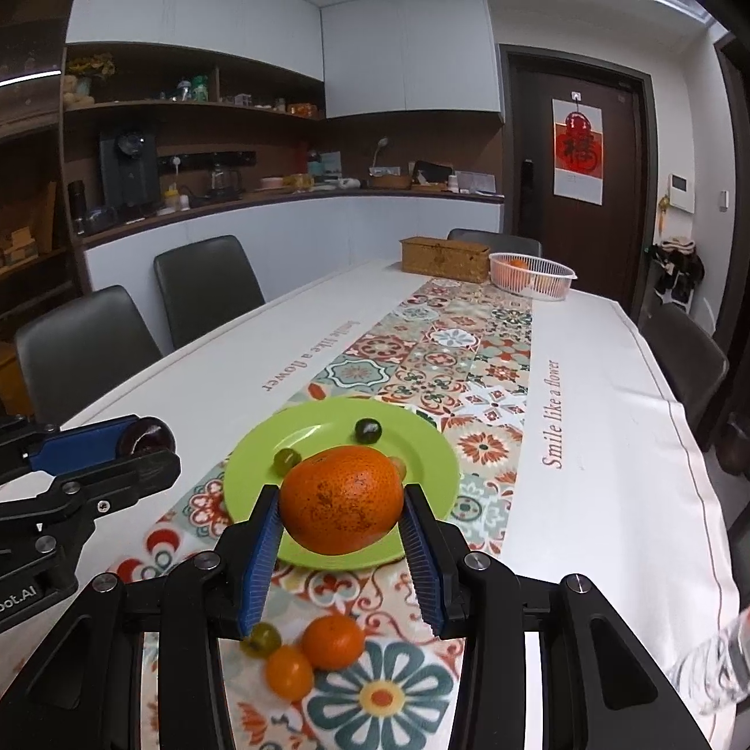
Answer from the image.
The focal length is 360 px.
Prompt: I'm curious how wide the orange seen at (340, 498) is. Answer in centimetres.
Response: 4.0 centimetres

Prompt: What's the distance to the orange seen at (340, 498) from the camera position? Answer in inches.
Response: 4.0 inches

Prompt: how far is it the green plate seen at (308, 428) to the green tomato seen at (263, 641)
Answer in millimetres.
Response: 239 millimetres

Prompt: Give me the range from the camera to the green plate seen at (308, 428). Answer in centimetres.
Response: 39.0 centimetres

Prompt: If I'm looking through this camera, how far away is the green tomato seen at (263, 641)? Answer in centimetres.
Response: 18.6 centimetres

